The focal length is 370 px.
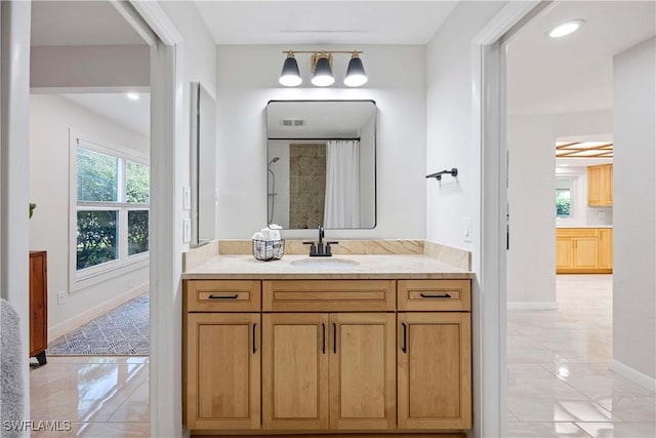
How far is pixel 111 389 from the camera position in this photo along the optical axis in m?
2.42

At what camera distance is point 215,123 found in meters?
2.48

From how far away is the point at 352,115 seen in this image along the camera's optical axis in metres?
2.54

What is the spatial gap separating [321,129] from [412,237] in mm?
974

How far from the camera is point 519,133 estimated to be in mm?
4320

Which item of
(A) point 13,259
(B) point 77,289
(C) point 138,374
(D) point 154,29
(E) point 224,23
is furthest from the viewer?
(B) point 77,289

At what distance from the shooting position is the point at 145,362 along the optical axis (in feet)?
9.32

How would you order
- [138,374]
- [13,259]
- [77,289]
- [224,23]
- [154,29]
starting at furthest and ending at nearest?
[77,289], [138,374], [224,23], [154,29], [13,259]

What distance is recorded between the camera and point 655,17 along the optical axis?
221 cm

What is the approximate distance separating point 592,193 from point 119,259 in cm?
840

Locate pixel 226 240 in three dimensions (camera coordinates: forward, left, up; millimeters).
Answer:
(2500, 690, -146)

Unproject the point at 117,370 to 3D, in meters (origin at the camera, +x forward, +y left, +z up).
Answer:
(2.70, 1.54, -1.11)

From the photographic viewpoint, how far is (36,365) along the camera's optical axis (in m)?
2.74

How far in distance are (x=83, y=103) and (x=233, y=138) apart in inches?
98.6

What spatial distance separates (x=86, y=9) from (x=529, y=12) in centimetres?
235

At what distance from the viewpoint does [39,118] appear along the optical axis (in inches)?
134

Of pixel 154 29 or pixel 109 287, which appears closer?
pixel 154 29

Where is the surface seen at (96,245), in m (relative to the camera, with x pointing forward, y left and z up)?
(4.40, 2.75, -0.32)

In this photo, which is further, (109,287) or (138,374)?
(109,287)

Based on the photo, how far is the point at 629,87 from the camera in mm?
2584

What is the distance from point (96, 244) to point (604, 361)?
205 inches

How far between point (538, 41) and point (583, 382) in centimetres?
237
